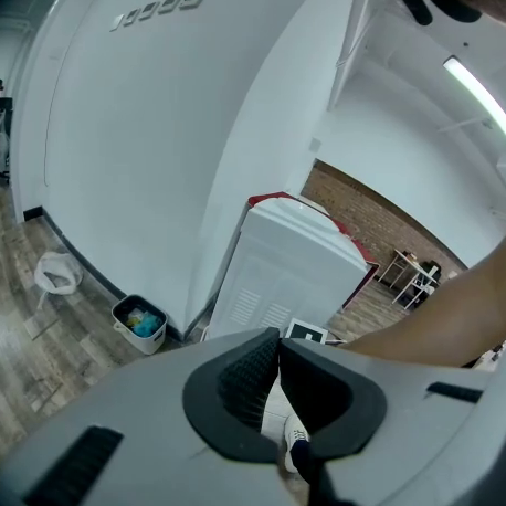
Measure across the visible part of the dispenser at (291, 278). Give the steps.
Real size: about 29.0 cm
Edges: (229, 261), (354, 296)
Size in pixels = sqrt((354 - 229)^2 + (296 - 261)^2) = 130 px
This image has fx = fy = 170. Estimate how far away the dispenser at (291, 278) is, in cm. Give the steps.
Depth = focal length * real size / size in pixels = 170 * 29.0 / 130 = 37.9 cm
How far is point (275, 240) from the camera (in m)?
0.331
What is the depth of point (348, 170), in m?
2.334
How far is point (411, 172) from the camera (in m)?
2.114
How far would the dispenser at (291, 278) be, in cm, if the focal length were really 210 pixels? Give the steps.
Depth = focal length * real size / size in pixels = 210 * 29.0 / 130 = 46.8 cm
